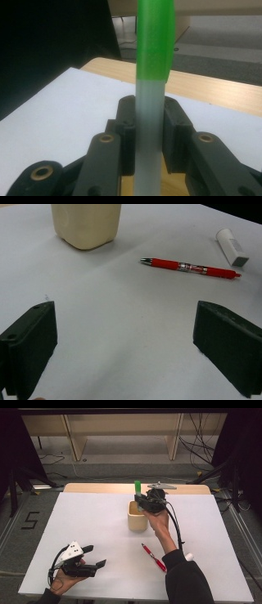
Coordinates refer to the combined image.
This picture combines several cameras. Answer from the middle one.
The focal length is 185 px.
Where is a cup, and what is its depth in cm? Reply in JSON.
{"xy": [86, 219], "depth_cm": 24.5}
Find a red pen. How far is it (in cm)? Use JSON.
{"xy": [190, 268], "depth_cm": 27.1}
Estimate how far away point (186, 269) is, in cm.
27.2
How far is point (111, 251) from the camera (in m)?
0.295
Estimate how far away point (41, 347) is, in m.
0.078
